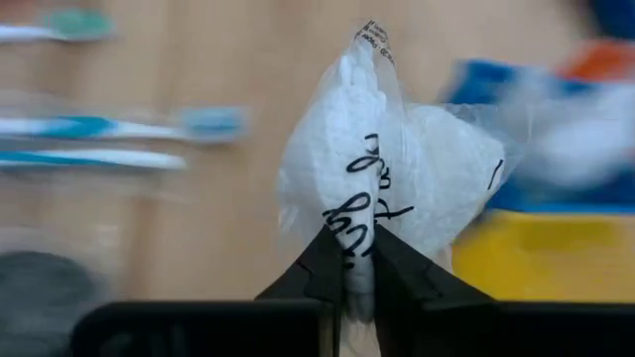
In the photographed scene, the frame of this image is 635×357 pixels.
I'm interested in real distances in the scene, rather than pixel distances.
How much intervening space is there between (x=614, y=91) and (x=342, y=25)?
19.1 centimetres

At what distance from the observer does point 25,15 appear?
0.184 metres

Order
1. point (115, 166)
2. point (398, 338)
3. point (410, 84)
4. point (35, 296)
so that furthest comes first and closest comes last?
point (410, 84)
point (115, 166)
point (35, 296)
point (398, 338)

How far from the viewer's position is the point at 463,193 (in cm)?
11.2

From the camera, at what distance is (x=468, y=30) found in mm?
323

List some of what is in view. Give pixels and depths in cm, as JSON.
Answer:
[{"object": "white packet", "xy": [397, 169], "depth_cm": 10.4}]

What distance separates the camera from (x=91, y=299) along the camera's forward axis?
0.144m

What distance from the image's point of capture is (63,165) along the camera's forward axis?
0.532ft

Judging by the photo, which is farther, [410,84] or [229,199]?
[410,84]

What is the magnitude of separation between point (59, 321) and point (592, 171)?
0.296 meters

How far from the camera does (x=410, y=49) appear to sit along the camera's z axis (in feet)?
0.928

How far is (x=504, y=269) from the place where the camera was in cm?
17.6

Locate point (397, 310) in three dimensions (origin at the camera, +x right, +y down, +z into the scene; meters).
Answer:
(0.017, 0.028, 0.068)

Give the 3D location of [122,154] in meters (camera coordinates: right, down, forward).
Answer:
(-0.104, -0.014, 0.169)

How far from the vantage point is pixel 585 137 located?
193 millimetres

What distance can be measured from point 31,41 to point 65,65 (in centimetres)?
2.3

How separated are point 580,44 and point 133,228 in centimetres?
50.8

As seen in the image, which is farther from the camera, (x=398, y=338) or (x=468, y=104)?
(x=468, y=104)
